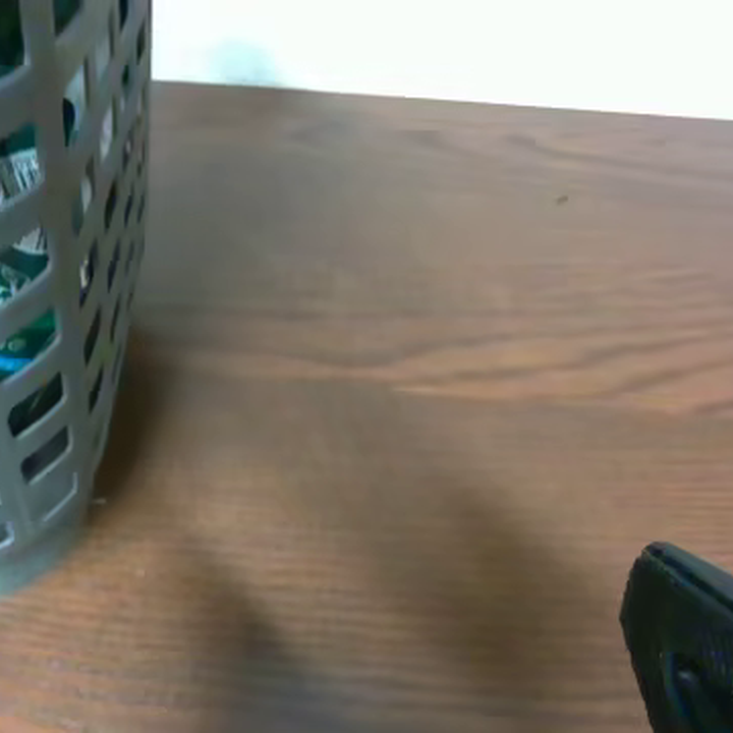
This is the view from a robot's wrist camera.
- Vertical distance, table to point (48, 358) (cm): 11.0
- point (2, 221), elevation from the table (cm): 15.7
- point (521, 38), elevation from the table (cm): 5.2
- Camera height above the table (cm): 22.9
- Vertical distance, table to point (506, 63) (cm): 3.1
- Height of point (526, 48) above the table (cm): 4.4
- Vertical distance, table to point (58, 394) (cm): 8.7
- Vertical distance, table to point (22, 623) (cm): 0.0
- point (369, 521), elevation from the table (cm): 0.0
